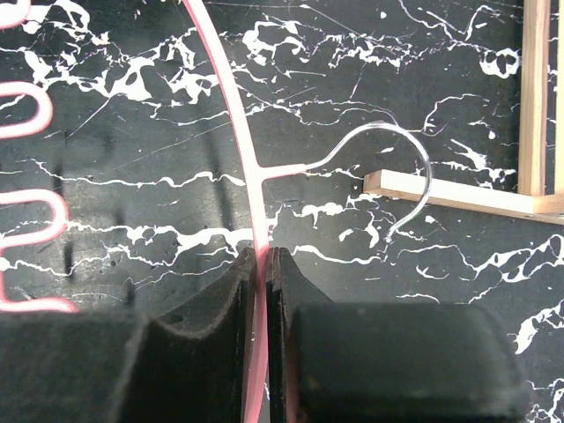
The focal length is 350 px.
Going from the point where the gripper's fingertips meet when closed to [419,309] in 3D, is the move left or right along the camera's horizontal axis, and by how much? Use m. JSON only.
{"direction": "right", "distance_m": 0.021}

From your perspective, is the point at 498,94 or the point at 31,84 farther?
the point at 498,94

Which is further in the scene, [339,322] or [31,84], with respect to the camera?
[31,84]

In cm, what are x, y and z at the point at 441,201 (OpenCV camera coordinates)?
(11.1, -0.9, 24.0)

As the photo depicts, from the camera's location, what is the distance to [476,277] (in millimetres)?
259

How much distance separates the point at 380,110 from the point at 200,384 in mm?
234

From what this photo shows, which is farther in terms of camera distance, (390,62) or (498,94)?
(498,94)

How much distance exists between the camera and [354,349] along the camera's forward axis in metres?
0.031

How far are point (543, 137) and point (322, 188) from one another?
0.177m

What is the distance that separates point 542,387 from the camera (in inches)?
1.15

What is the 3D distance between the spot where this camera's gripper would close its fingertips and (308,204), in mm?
88

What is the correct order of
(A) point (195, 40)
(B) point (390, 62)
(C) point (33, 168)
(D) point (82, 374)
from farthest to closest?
(B) point (390, 62), (A) point (195, 40), (C) point (33, 168), (D) point (82, 374)

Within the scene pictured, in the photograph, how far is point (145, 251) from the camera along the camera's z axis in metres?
0.204

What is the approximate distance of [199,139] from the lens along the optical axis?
216 mm

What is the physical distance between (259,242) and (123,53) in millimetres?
152

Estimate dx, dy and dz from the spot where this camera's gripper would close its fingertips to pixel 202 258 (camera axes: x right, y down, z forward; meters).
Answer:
(-0.041, 0.010, 0.062)

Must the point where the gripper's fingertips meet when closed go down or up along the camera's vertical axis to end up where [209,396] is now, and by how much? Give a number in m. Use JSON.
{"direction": "down", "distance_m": 0.016}

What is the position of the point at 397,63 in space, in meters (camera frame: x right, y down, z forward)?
(0.085, -0.113, 0.255)

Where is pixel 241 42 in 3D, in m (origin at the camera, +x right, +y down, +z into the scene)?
(-0.027, -0.113, 0.227)

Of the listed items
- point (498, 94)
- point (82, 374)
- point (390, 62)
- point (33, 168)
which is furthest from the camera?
point (498, 94)

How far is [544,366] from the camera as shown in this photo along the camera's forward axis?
0.268 metres

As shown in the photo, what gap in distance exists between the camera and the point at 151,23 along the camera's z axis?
0.214 metres

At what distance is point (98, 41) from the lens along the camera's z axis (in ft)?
0.673

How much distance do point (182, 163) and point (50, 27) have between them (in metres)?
0.107

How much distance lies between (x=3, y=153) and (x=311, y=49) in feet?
0.649

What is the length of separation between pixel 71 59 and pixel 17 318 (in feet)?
0.720

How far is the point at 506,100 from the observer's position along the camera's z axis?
27.8cm
